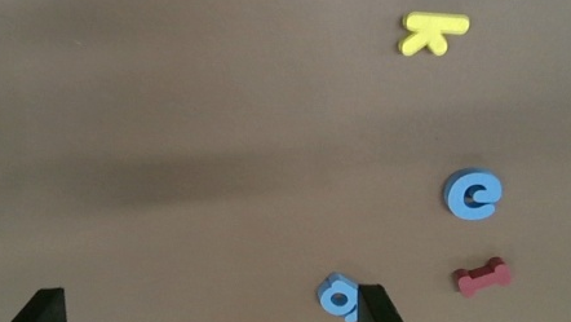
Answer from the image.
wrist camera: gripper needs up or down to point at the yellow letter at (432,34)? Answer: Up
How far in the gripper's pointing direction does the red letter at (483,277) lie beyond the fingertips? Answer: ~0.142m
Estimate the left/right move needed to align the gripper with the red letter at (483,277). Answer: Right: 0.163m
distance left right from fingers to the yellow letter at (432,34)? Answer: Right: 0.111m
